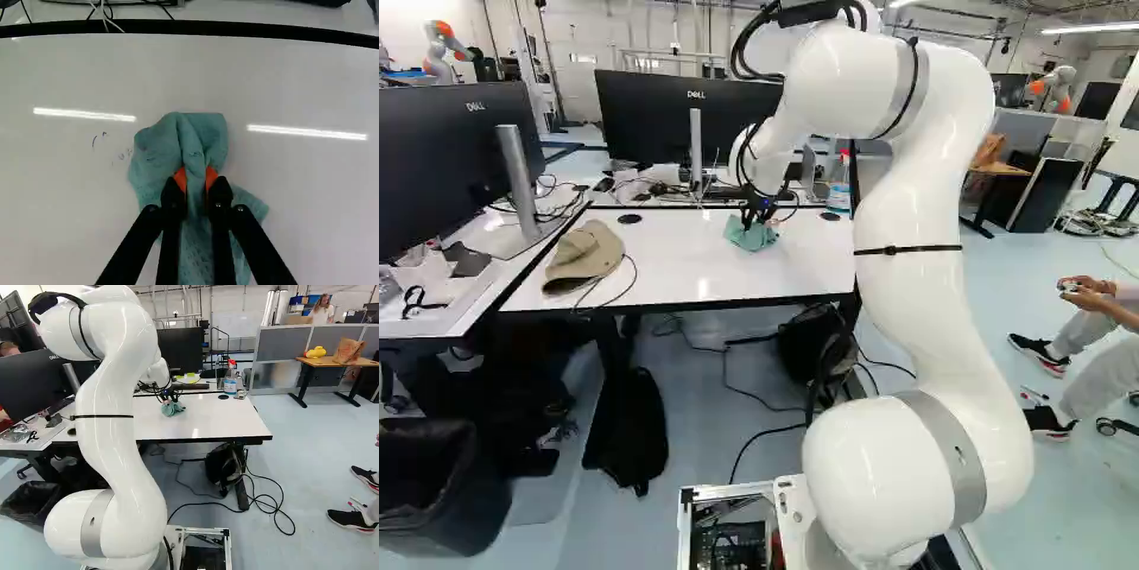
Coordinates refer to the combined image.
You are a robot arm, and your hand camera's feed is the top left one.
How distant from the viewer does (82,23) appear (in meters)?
0.264

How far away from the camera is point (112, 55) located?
0.830 feet

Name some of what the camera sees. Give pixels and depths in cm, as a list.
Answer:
- towel (155, 155): 18.3 cm

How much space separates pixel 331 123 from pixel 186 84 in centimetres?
24.8

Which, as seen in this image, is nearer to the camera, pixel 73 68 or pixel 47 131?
pixel 47 131

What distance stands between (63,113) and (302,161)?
39.4 centimetres

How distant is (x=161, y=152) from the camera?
18.3 centimetres

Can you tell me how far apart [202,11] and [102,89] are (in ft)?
0.773

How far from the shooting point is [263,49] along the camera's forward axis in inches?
9.96

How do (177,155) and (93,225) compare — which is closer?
(177,155)

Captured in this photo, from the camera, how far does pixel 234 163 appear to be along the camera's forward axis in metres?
0.216

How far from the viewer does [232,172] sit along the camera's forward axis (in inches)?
8.41

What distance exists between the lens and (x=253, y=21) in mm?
261

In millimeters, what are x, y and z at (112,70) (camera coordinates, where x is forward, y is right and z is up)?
(247, -145, 136)

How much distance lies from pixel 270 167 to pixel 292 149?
4.7 cm

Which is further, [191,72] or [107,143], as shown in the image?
[191,72]

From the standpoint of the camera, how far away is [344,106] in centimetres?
23.1

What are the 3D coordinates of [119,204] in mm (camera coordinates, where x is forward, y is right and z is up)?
(206, -111, -83)
